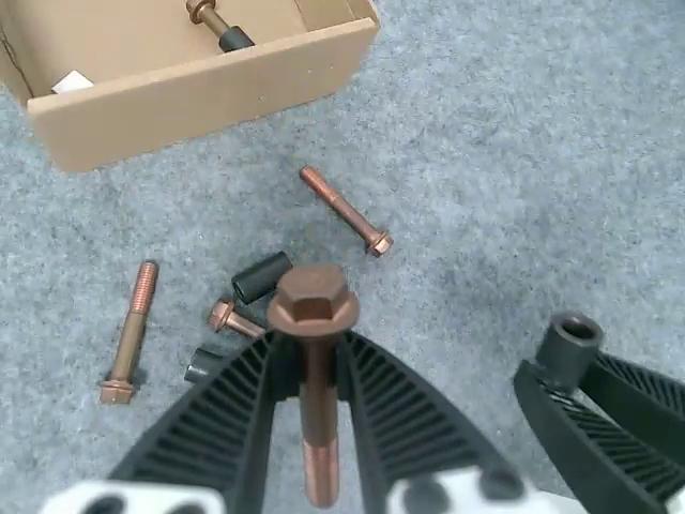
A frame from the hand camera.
Q: Give me the depth of the spot at pixel (136, 389). Report lengths in centimeters. Return JSON.
A: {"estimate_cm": 25.4}
Q: What depth does the camera see the spot at pixel (649, 436) at, in centimeters? Return JSON.
A: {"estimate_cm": 17.0}
Q: How far from the spot at pixel (649, 436) is the spot at pixel (136, 389), in centimeters? Return JSON.
A: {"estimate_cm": 23.2}
Q: How far does the camera sit from the spot at pixel (582, 446), in centimeters? Return JSON.
A: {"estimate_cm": 14.9}
Q: By what amount is the spot at pixel (528, 232) deeper than the spot at pixel (267, 101), in centimeters? Return JSON.
A: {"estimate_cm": 5.7}
